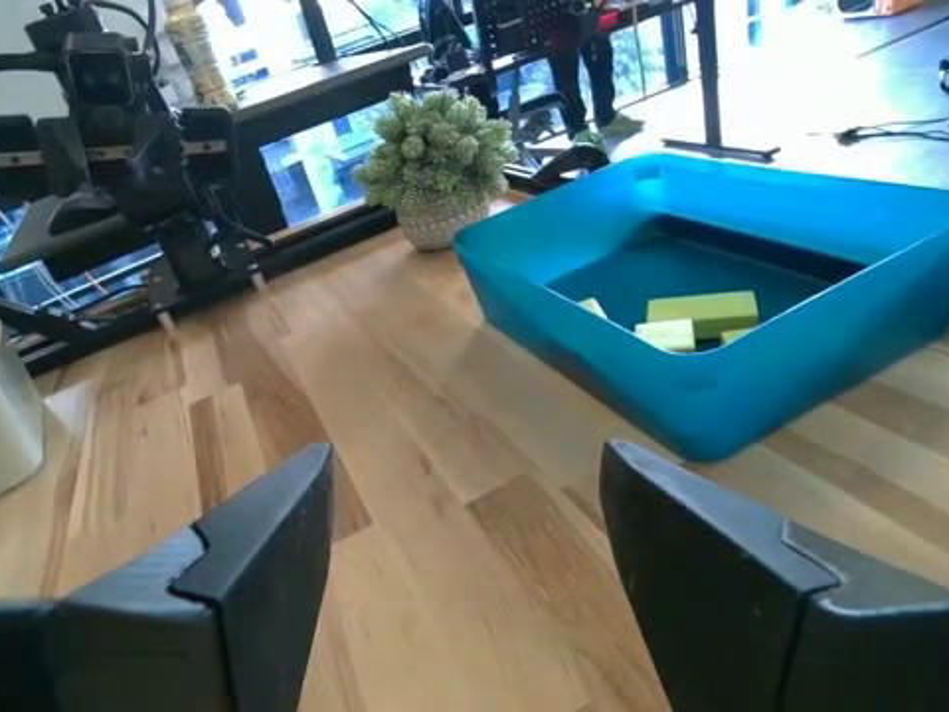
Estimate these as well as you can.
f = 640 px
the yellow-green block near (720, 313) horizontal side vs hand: Right.
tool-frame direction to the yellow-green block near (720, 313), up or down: Down.
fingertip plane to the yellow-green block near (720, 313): 10.3 in.
